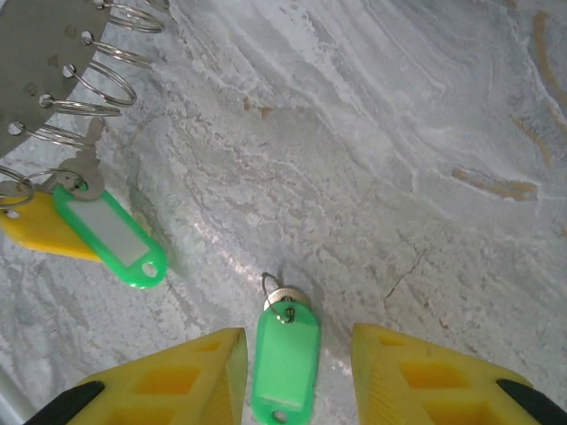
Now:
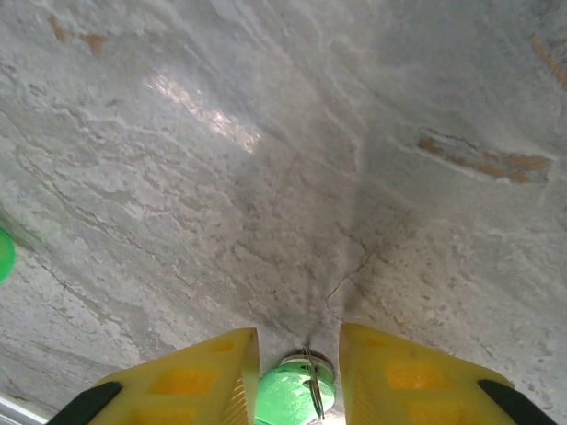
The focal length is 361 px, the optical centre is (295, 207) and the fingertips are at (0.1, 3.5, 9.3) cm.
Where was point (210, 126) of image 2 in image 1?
[322, 160]
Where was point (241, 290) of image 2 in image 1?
[317, 290]
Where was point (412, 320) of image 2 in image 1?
[454, 322]
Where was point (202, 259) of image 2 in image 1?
[291, 261]
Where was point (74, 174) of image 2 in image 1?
[219, 190]
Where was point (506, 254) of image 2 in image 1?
[520, 257]
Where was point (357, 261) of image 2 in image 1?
[410, 263]
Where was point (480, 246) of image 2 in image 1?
[500, 250]
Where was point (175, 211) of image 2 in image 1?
[282, 219]
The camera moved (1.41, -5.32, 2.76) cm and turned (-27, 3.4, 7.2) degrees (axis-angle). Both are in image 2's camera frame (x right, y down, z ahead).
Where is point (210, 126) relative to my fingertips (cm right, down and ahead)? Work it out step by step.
Match in image 1: (322, 160)
Lens distortion: small
Corrected for the turn = (322, 160) rotated by (27, -3.4, -7.2) degrees = (284, -42)
Disparity in y = -42 - 126 = -168 px
Pixels from centre = -42 - 207 = -249 px
Depth = (focal length * move down - pixels from centre * move ahead) / disparity = (361 * (-5.32) - (-249) * 2.76) / (-168) = (-1920.52 - (-687.24)) / (-168) = -1233.28 / (-168) = 7.3 cm
Right of the camera = (x - centre x) * depth / focal length = (210 - 295) * 7.3 / 361 = -1.7 cm
Down from the camera = (y - centre y) * depth / focal length = (126 - 207) * 7.3 / 361 = -1.6 cm
From the fingertips = (right, down, depth) - fingertips = (-1.7, -1.6, 7.3) - (0.1, 3.5, 9.3) = (-1.8, -5.1, -2.0) cm
Between the fingers? no
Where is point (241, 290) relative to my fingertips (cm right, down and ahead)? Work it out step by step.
Match in image 1: (317, 290)
Lens distortion: small
Corrected for the turn = (317, 290) rotated by (27, -3.4, -7.2) degrees = (295, 115)
Disparity in y = 115 - 290 = -175 px
Pixels from centre = 115 - 207 = -92 px
Depth = (focal length * move down - pixels from centre * move ahead) / disparity = (361 * (-5.32) - (-92) * 2.76) / (-175) = (-1920.52 - (-253.92)) / (-175) = -1666.6 / (-175) = 9.5 cm
Right of the camera = (x - centre x) * depth / focal length = (241 - 295) * 9.5 / 361 = -1.4 cm
Down from the camera = (y - centre y) * depth / focal length = (290 - 207) * 9.5 / 361 = 2.2 cm
From the fingertips = (right, down, depth) - fingertips = (-1.4, 2.2, 9.5) - (0.1, 3.5, 9.3) = (-1.5, -1.3, 0.2) cm
Between the fingers? maybe
